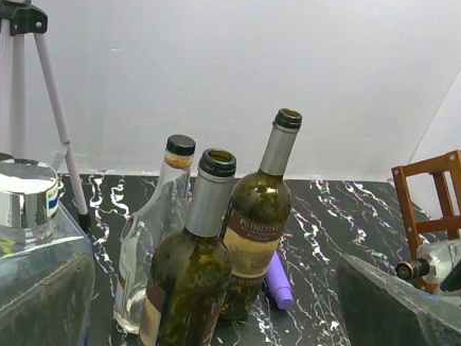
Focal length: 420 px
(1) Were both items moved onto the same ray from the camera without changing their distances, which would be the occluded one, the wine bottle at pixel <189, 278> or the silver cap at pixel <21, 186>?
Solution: the wine bottle
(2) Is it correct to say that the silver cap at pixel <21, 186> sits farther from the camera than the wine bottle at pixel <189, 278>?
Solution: no
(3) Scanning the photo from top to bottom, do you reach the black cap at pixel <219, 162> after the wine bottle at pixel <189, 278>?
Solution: no
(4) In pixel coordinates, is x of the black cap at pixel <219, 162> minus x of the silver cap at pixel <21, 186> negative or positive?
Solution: positive
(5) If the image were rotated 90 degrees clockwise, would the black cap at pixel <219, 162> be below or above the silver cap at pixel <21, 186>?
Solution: below
